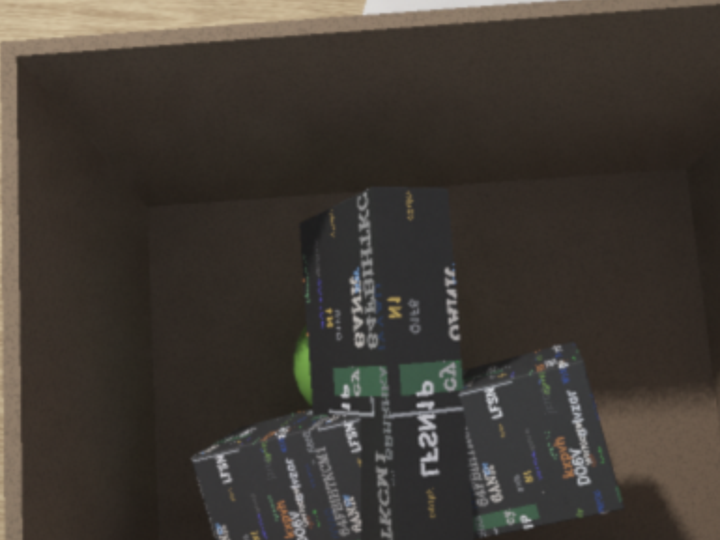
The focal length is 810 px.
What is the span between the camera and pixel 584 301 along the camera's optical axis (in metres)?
0.544

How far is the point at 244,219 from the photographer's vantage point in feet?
1.822

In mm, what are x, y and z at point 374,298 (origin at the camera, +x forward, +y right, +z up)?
(367, 7, -13)

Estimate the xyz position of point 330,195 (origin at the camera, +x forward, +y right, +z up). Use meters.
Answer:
(0.559, -0.021, 0.051)

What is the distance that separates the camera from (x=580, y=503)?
36.4 cm

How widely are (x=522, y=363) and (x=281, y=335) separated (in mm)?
188

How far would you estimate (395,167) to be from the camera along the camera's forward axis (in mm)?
517

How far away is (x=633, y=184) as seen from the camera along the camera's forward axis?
562mm

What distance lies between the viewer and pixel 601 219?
1.825ft

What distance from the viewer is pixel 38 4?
1.942 ft

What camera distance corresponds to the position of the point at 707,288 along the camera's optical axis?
21.15 inches

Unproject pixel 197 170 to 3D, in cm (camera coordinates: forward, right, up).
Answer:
(49.6, -9.9, 6.0)

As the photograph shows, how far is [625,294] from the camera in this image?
54.5 cm
